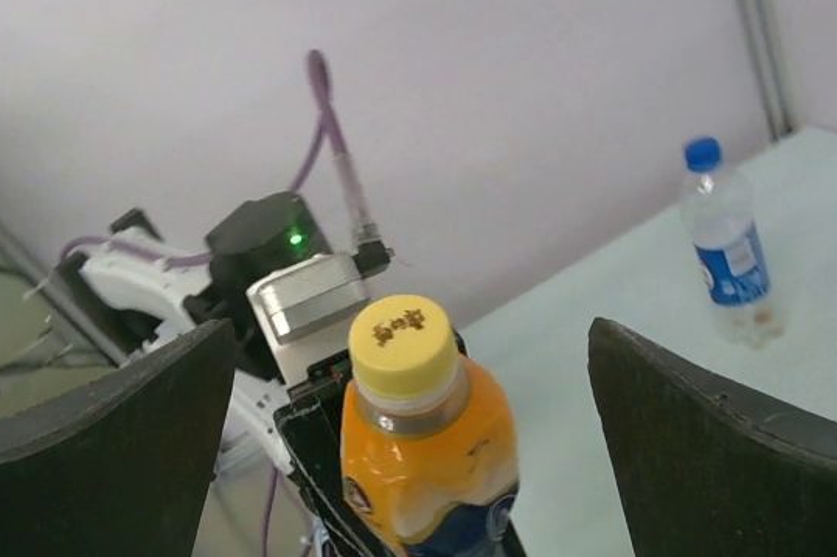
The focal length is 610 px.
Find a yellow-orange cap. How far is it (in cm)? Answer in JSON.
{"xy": [402, 345], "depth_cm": 16.1}
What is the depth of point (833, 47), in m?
0.770
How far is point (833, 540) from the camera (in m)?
0.062
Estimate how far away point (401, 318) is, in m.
0.168
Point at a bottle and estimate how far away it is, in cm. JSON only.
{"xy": [427, 452], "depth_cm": 17.5}
